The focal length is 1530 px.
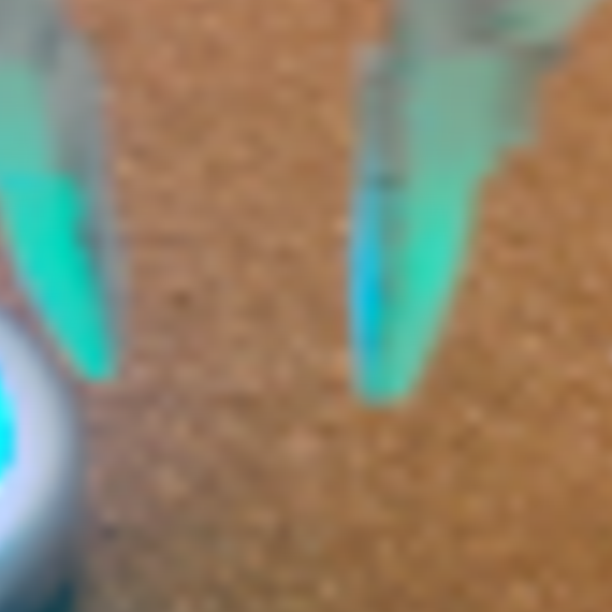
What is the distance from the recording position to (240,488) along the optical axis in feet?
0.890

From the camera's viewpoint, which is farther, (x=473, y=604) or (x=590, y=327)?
(x=590, y=327)

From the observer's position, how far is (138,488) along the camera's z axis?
0.880 ft

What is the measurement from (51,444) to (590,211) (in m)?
0.143

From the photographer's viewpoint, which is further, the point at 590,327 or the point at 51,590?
the point at 590,327

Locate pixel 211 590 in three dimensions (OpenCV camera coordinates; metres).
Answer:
(-0.016, 0.048, 0.258)

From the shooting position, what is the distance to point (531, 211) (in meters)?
0.323

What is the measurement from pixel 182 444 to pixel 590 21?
0.150m

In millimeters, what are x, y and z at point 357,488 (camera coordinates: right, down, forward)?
(9, 33, 274)

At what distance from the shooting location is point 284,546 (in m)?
0.265

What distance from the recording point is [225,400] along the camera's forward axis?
11.11 inches

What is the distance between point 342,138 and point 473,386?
0.067 metres

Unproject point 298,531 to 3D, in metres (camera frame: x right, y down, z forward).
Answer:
(-0.001, 0.040, 0.267)

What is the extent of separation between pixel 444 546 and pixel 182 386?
56mm

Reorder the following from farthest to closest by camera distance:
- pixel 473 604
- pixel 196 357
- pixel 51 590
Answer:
1. pixel 196 357
2. pixel 473 604
3. pixel 51 590

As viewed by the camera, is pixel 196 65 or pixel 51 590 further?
pixel 196 65

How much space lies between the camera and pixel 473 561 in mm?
269

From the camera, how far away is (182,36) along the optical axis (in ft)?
1.121

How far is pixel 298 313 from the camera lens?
29.7 centimetres

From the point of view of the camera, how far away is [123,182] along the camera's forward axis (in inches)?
12.30

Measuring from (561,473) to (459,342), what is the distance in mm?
33

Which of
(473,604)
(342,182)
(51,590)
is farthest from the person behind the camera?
(342,182)

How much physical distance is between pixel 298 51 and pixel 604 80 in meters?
0.070
